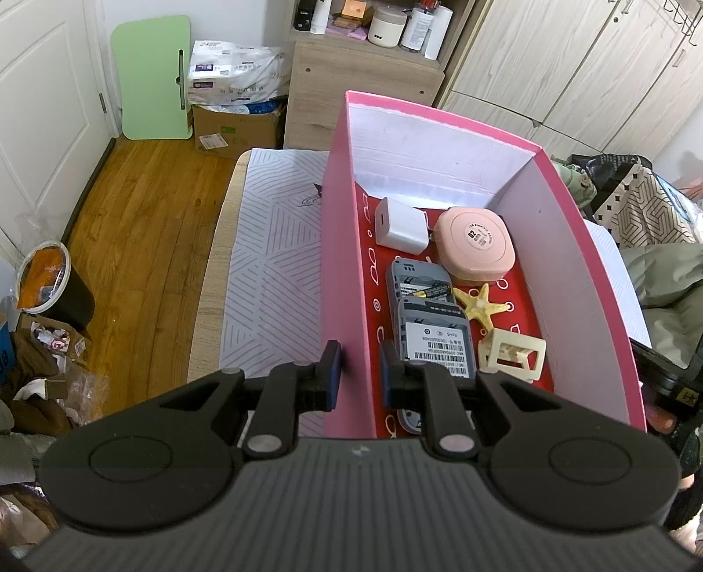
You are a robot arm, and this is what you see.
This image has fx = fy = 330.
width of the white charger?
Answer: 4.9 cm
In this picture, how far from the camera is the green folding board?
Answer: 90.7 cm
